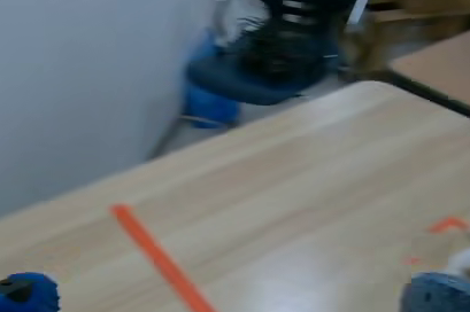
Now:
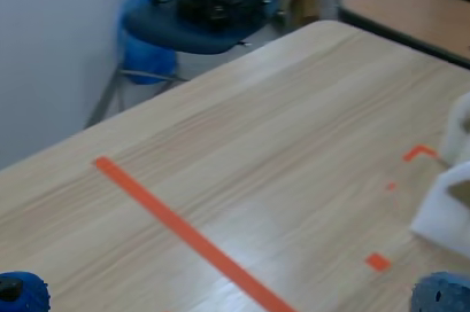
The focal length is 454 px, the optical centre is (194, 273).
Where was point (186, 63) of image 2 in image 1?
[248, 110]
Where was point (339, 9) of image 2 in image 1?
[389, 70]
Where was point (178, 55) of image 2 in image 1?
[238, 103]
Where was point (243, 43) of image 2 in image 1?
[298, 95]
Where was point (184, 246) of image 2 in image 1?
[180, 303]
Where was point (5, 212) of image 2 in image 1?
[17, 252]
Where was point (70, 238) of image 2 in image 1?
[72, 283]
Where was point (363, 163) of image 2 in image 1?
[385, 232]
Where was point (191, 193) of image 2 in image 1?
[199, 249]
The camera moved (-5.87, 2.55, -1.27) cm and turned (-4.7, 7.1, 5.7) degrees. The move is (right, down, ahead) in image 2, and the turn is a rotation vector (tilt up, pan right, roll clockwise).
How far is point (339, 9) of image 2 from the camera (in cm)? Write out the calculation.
Same point in image 1: (389, 70)
Lens distortion: too large to triangulate
Depth ≈ 81.2 cm
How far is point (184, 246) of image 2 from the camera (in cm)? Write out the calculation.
Same point in image 1: (180, 303)
Lens distortion: small
Without the rotation = (180, 303) rotated by (4.7, -7.1, -5.7) degrees = (125, 270)
Parallax in x = 125 - 184 = -59 px
Pixels from centre = 125 - 194 = -69 px
Depth = (focal length · move right - pixels from centre · move ahead) / parallax = (454 · (-5.87) - (-69) · (-1.27)) / (-59) = (-2664.98 - 87.63) / (-59) = -2752.61 / (-59) = 46.7 cm
